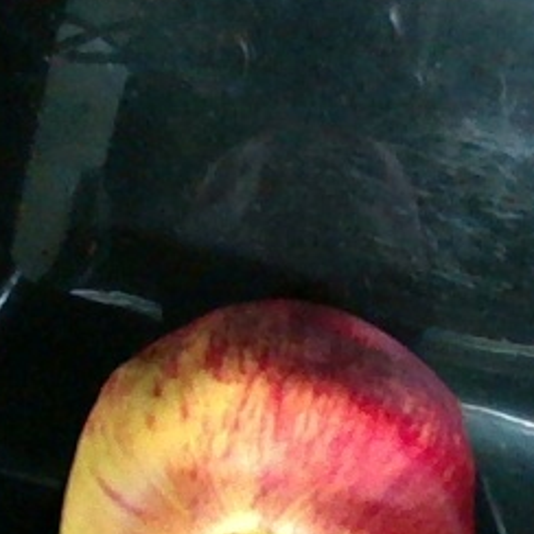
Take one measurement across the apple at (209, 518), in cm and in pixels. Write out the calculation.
True size ≈ 6.0 cm
Edge pixels: (62, 518), (473, 518)
Apparent size = 473 - 62 = 411 px
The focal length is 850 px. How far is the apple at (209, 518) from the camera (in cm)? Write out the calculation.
Depth = focal length · true size / apparent size = 850 · 6.0 / 411 = 12.4 cm
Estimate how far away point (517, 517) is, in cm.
19.9
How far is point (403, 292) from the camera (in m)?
0.18
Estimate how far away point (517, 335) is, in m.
0.18
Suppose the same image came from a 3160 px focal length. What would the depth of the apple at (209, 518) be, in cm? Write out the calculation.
Depth = focal length · true size / apparent size = 3160 · 6.0 / 411 = 46.1 cm
